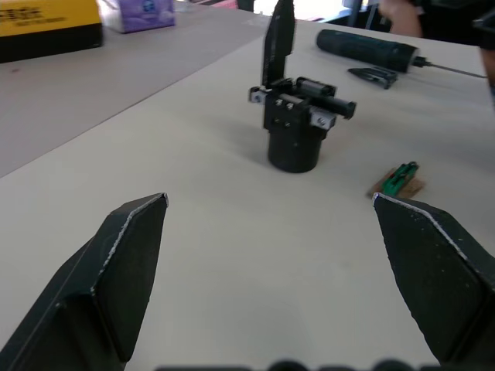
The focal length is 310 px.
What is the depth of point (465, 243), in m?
0.066
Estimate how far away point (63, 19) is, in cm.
45.1
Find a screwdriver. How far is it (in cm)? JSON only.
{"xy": [364, 49], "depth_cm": 46.5}
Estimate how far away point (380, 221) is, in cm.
9.9
